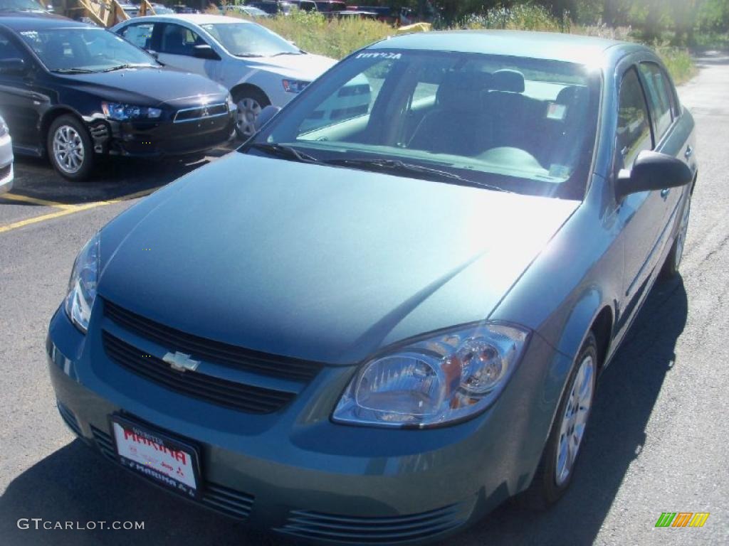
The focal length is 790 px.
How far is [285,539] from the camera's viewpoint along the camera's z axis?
7.88ft

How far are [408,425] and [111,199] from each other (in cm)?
571

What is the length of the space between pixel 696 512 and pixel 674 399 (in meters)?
0.97

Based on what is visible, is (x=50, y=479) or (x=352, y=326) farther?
(x=50, y=479)

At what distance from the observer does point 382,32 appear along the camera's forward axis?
22.5m

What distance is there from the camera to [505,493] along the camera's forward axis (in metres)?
2.52

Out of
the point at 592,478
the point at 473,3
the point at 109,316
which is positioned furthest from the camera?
the point at 473,3

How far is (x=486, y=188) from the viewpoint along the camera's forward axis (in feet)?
10.5

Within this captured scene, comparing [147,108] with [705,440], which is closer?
[705,440]

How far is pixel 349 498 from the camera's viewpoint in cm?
224

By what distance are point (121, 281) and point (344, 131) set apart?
1.60 metres

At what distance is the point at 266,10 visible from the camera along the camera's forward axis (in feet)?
119

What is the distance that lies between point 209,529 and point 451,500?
99 cm

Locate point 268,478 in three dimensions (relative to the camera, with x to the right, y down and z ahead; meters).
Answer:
(-0.28, 0.59, 2.27)

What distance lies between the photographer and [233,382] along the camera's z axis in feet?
7.76

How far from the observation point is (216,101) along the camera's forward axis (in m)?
8.48

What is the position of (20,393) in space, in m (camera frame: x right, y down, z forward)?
(-1.59, 0.56, 3.64)

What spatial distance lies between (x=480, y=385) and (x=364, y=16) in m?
32.3

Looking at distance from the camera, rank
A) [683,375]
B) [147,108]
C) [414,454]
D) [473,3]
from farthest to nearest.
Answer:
[473,3]
[147,108]
[683,375]
[414,454]

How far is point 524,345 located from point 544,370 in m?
0.14

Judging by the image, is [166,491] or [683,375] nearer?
[166,491]

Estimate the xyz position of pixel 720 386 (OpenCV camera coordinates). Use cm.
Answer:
(184, 59, 409)

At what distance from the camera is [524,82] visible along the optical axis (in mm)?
3746
